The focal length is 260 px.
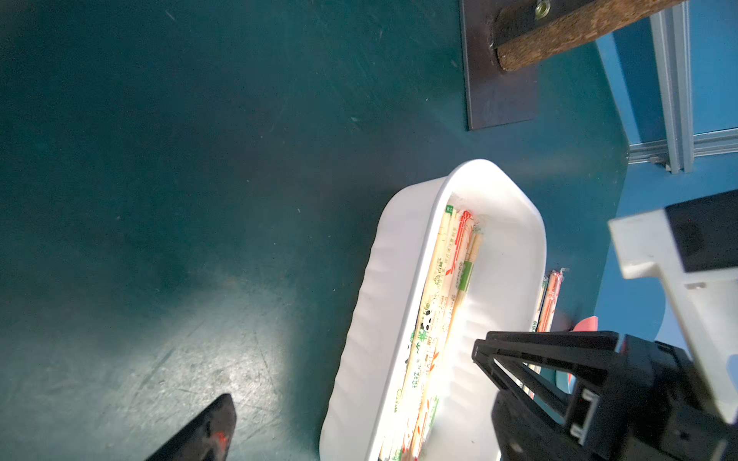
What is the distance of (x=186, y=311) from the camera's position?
12.9 centimetres

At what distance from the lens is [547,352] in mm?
167

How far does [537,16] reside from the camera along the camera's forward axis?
0.214 metres

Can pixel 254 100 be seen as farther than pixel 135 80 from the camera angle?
Yes

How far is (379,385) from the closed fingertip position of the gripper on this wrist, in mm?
46

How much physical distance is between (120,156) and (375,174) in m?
0.136

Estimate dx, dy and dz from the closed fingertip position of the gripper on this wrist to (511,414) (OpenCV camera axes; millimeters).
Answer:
(46, 0, -15)

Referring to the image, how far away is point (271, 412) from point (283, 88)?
0.594 feet

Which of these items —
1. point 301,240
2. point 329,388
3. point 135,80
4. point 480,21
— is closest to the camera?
point 135,80

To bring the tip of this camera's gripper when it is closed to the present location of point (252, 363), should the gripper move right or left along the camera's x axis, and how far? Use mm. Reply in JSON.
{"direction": "left", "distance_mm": 66}

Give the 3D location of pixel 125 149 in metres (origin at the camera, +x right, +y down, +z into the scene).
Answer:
(-0.102, -0.037, 0.110)

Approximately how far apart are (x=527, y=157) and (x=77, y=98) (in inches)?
14.85

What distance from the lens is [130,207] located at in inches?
4.43

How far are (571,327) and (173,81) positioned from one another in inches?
25.83

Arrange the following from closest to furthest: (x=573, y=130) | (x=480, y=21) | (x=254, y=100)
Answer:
(x=254, y=100), (x=480, y=21), (x=573, y=130)

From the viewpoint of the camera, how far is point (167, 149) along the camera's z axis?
0.117m

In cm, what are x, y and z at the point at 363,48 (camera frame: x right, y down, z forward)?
(-0.1, -11.9, 16.9)

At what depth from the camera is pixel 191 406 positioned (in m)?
0.135

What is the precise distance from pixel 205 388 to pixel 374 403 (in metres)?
0.091

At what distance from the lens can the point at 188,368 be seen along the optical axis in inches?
5.23

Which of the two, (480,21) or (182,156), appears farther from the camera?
(480,21)

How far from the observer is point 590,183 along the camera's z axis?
1.507ft

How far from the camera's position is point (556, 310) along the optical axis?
0.436 meters

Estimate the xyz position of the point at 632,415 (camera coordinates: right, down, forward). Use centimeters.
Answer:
(13.1, 8.0, 12.6)

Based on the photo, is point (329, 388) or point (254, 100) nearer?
point (254, 100)

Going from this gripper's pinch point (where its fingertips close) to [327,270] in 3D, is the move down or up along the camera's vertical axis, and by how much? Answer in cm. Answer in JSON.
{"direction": "up", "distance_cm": 3.2}

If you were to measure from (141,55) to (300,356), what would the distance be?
6.49 inches
